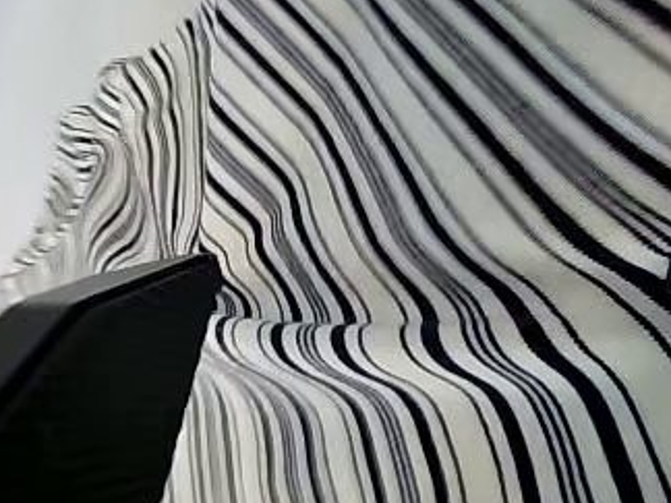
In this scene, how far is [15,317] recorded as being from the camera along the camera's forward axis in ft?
0.246

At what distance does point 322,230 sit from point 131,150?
190 mm

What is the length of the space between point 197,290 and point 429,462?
7.5cm

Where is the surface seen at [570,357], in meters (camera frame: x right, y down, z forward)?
(0.045, 0.020, 0.115)

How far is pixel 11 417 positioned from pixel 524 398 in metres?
0.090

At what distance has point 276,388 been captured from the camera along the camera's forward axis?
205 mm

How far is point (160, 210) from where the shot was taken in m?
0.296

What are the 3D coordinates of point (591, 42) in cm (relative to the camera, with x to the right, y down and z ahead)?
(4.8, -4.0, 11.1)

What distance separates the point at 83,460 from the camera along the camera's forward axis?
0.073 m

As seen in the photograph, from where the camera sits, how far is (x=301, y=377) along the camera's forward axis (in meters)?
0.195

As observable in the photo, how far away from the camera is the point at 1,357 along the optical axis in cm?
6.9

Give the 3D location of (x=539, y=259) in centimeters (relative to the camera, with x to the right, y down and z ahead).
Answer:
(4.1, 0.2, 12.1)

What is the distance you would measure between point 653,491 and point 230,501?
6.30 inches

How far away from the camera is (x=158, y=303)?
0.291ft

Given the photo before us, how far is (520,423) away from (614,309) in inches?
1.23

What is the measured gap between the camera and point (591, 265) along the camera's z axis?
11.1 cm

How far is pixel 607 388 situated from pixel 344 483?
89 millimetres

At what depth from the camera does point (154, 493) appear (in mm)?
87
